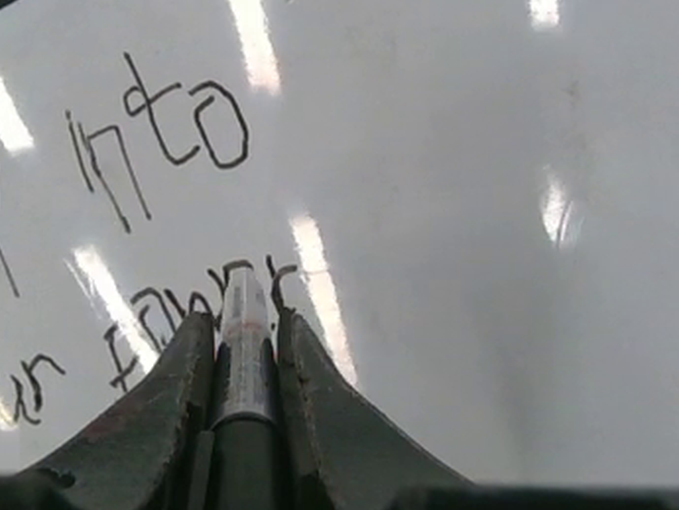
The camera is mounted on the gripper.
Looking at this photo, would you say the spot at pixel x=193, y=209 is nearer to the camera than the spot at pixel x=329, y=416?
No.
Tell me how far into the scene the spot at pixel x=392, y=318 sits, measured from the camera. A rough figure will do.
268 millimetres.
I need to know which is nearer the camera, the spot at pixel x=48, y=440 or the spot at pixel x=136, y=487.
The spot at pixel x=136, y=487.
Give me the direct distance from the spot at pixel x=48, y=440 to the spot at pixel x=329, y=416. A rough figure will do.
247 millimetres.
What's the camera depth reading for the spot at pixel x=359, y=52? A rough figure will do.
243 millimetres.
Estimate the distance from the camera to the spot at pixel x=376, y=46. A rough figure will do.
241 millimetres.
